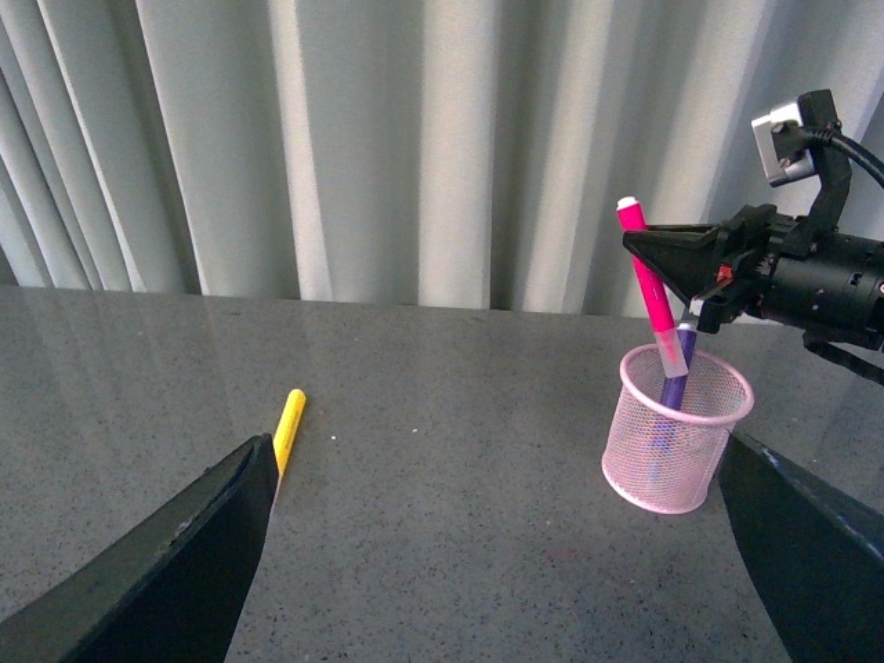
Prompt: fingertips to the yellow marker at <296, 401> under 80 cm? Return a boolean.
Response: True

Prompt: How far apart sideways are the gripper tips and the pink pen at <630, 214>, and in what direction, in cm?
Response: 10.4 cm right, roughly.

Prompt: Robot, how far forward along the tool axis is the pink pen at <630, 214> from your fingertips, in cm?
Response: 24.4 cm ahead.

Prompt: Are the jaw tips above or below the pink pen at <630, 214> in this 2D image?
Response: In the 2D image, the jaw tips are below the pink pen at <630, 214>.

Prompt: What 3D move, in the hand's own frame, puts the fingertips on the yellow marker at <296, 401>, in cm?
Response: Move 13.6 cm left, 21.9 cm down and 31.5 cm forward.

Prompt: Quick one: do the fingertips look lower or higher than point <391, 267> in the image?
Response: The fingertips are lower in the image.

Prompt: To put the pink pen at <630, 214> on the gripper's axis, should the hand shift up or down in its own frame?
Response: To aim directly at the pink pen at <630, 214>, the end effector must shift, in its own frame, down.

